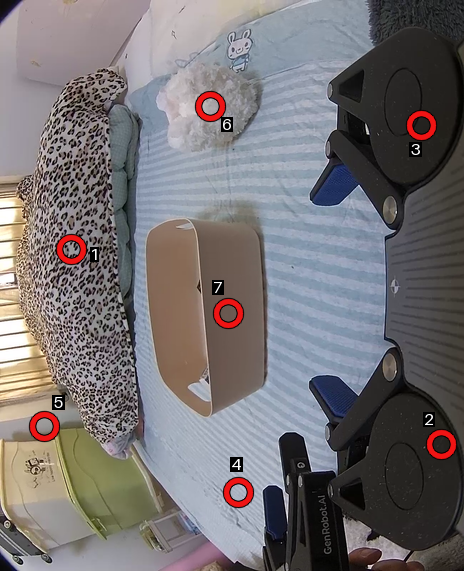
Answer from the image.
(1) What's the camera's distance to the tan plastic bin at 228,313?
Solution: 345 millimeters.
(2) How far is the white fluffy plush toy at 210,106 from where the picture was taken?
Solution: 336 millimeters.
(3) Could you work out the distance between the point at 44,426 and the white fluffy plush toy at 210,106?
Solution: 1904 millimeters.
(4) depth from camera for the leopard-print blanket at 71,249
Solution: 689 millimeters.
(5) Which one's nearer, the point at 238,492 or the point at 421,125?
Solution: The point at 421,125.
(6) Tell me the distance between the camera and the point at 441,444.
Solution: 35 millimeters.
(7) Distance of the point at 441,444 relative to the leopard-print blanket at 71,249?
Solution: 893 millimeters.
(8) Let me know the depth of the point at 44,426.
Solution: 1148 millimeters.
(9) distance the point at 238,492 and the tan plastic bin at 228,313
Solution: 508 millimeters.
